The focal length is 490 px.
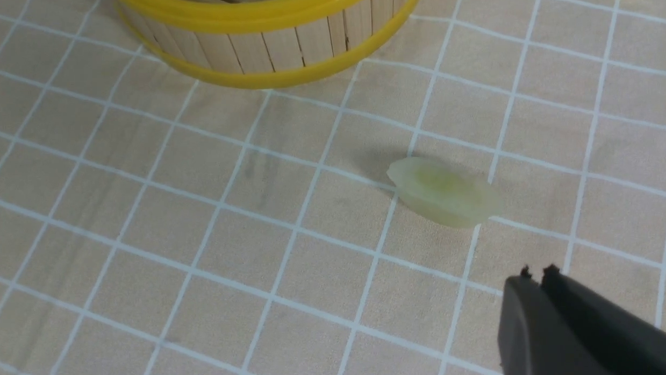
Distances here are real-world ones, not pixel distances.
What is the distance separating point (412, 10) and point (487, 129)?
0.100 m

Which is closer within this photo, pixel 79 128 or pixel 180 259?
pixel 180 259

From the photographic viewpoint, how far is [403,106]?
307 mm

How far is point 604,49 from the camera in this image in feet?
1.009

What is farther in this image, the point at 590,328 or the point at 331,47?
the point at 331,47

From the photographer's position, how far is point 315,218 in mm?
286

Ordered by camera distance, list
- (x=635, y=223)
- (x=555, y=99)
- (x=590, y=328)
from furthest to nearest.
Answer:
1. (x=555, y=99)
2. (x=635, y=223)
3. (x=590, y=328)

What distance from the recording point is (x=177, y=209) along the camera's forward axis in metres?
0.298

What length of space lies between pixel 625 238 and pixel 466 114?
11.2 cm

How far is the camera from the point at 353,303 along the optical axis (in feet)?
0.871

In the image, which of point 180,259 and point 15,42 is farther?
point 15,42

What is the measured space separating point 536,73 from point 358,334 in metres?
0.194

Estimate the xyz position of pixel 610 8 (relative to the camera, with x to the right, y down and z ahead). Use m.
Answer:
(0.182, -0.117, 0.319)

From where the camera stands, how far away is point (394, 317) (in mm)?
260

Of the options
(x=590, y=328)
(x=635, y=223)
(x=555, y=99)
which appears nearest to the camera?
(x=590, y=328)

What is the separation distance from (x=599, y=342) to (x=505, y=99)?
0.243 metres

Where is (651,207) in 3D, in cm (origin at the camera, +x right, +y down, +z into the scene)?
(17.6, 1.1, 26.7)

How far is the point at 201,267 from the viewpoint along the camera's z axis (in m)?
0.283

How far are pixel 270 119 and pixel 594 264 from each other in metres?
0.207

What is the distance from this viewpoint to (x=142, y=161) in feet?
1.025

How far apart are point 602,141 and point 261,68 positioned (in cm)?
20.8

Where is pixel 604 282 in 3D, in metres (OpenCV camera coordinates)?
(0.143, 0.050, 0.255)

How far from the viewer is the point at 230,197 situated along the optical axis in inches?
11.69
